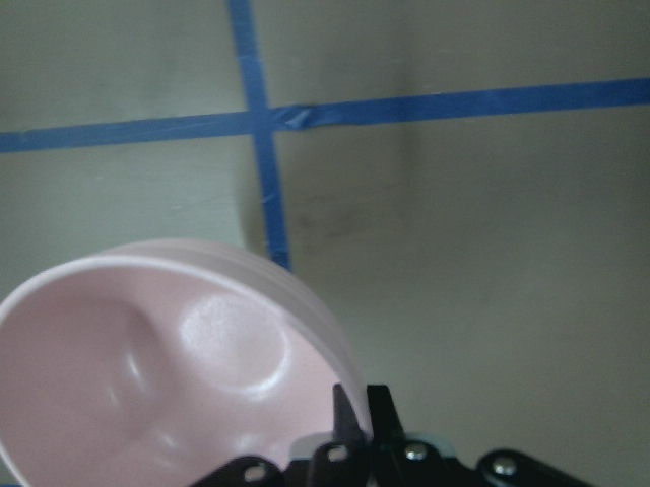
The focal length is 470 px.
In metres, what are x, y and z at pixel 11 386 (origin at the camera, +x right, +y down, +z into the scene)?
(-0.099, 0.044, 0.148)

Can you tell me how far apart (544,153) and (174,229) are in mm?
171

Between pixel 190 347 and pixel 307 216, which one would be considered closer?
pixel 190 347

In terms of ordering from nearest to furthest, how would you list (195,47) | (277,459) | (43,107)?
(277,459) → (195,47) → (43,107)

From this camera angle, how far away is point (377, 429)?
5.06 inches

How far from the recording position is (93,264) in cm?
13.6

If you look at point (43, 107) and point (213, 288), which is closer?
point (213, 288)

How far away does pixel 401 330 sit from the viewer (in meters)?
0.232

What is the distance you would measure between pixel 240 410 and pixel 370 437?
0.076 m

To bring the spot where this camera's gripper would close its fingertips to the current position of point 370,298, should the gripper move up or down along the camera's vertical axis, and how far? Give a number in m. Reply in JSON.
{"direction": "up", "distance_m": 0.032}

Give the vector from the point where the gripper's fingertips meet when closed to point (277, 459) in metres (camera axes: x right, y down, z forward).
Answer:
(-0.030, 0.023, 0.017)

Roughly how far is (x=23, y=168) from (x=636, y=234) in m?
0.284

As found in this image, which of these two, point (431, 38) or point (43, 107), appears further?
point (43, 107)

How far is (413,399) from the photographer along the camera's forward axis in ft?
0.805

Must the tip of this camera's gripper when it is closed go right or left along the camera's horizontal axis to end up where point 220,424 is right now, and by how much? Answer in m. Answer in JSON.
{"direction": "left", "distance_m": 0.054}

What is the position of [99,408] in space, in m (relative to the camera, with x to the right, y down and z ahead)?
(-0.083, 0.059, 0.171)

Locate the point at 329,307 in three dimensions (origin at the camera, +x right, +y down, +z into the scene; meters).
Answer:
(0.002, 0.031, 0.233)

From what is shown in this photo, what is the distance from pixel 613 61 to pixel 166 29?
0.584ft

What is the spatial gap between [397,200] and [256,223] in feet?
0.220

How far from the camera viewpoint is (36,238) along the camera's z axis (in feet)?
0.806

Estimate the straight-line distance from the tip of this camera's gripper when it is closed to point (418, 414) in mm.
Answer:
100

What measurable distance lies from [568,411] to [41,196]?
0.284 m

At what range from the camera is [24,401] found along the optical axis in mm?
152

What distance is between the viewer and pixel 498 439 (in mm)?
246

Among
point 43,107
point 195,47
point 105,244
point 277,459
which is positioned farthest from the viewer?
point 105,244

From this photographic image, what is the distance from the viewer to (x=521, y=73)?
183 mm

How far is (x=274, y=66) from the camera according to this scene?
0.196 metres
